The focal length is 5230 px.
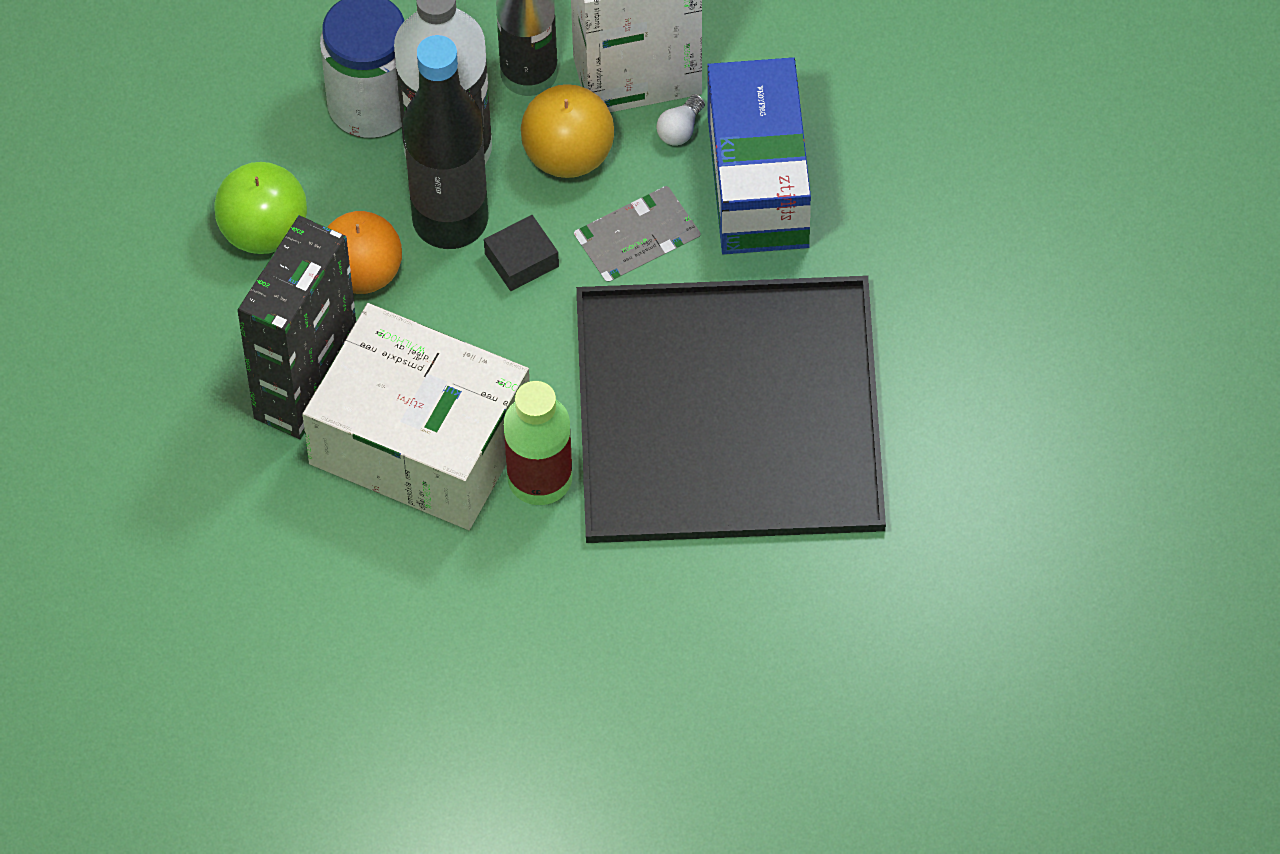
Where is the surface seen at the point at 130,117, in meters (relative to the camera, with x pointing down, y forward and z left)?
(-0.246, 4.155, 0.405)

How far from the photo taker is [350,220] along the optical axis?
158.88 inches

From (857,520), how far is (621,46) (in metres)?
0.424

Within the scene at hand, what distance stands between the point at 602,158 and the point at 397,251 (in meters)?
0.182

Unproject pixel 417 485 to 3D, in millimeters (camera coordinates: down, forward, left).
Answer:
(44, 3939, 168)

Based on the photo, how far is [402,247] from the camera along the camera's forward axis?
4.091 m

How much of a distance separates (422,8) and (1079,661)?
27.48 inches

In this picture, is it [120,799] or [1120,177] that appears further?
[1120,177]

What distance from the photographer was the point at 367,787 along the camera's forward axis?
3857mm

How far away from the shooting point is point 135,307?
13.341ft

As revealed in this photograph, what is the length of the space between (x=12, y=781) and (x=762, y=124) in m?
0.771

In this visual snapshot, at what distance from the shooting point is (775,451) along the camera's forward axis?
3.992m

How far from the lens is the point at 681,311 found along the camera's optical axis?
405.5 centimetres

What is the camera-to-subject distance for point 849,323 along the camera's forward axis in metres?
4.048

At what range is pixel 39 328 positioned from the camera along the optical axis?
405.8 cm

